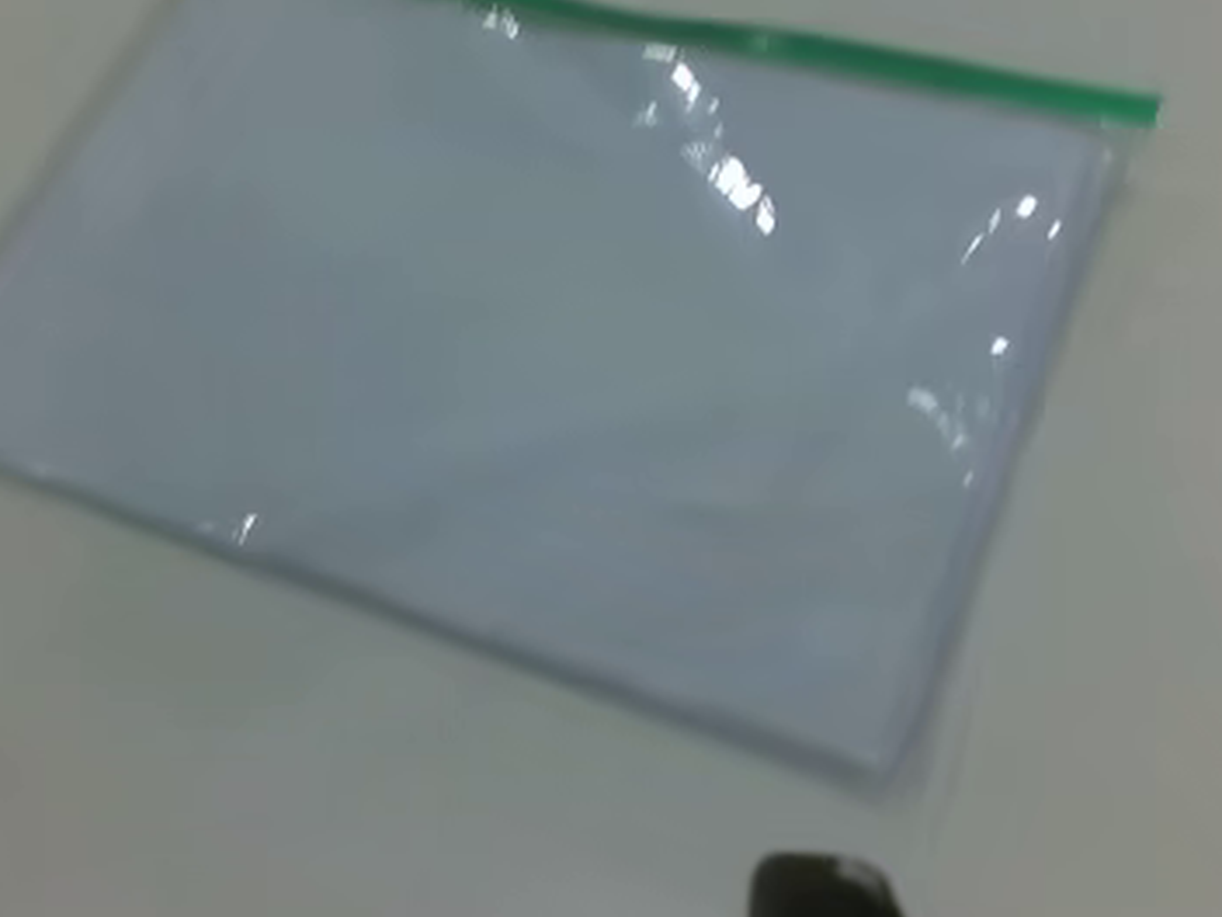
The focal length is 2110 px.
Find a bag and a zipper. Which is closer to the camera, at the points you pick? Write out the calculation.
Bag: pixel (525, 373), depth ≈ 61.9 cm
Zipper: pixel (668, 29), depth ≈ 69.2 cm
Compare the depths: 61.9 < 69.2
Closer to the camera: bag
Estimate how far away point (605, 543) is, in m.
0.59
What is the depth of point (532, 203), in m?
0.65
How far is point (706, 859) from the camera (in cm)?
53.3
